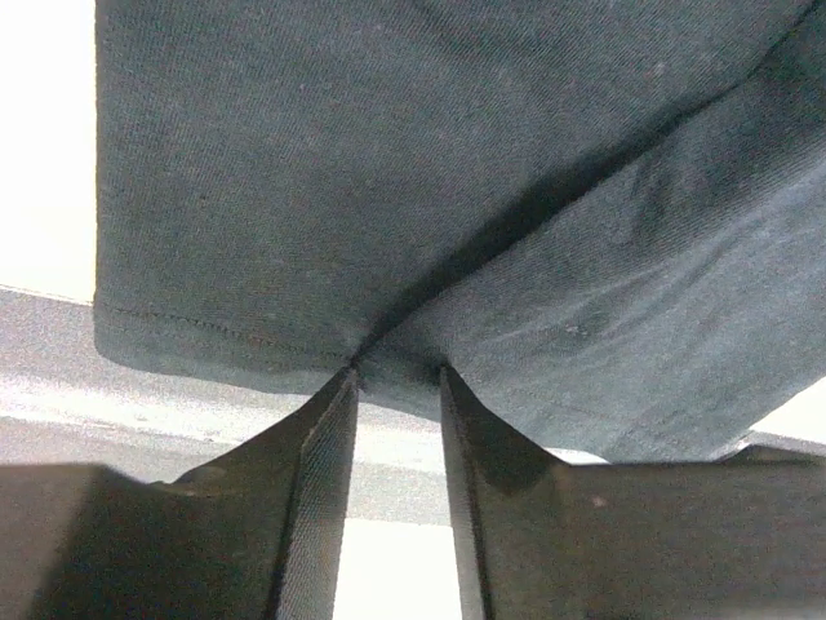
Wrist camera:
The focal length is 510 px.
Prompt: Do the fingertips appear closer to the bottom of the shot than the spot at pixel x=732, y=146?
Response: Yes.

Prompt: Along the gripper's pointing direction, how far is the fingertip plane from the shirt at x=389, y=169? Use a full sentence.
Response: Depth-wise, along the approach, the shirt at x=389, y=169 lies in front of the fingers by 0.5 inches.

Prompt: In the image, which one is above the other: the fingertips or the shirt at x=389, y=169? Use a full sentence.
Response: The shirt at x=389, y=169 appears above the fingertips in the image.

